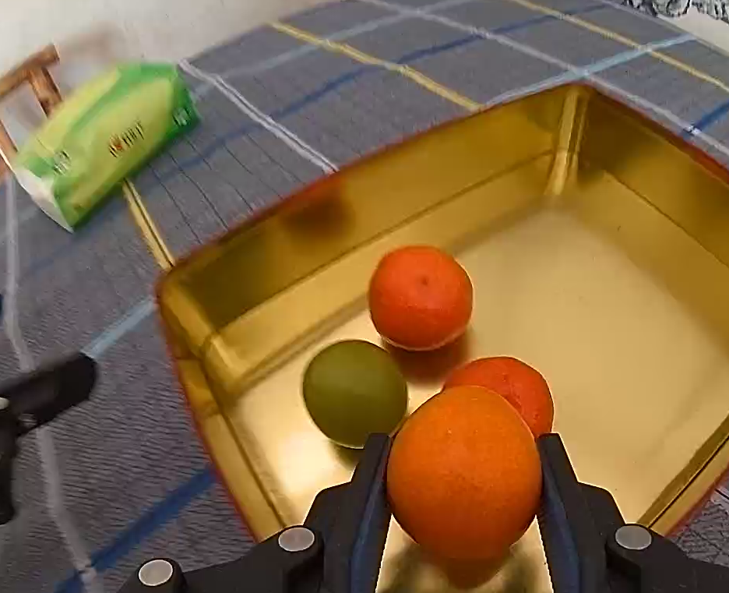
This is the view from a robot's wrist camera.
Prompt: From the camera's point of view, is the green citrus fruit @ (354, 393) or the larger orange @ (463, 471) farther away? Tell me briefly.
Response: The green citrus fruit, I'd say.

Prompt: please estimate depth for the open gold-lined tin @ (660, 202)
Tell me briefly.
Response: That's 215 millimetres.

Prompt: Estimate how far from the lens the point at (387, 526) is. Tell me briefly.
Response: 99 millimetres or so.

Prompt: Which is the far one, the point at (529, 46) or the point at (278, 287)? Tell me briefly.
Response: The point at (529, 46), by depth.

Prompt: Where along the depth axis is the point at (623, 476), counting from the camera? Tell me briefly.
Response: It's 147 millimetres away.

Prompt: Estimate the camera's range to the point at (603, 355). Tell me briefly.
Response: Roughly 178 millimetres from the viewpoint.

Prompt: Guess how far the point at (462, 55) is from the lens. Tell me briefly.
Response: About 359 millimetres.

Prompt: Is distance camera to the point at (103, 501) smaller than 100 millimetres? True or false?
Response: False.

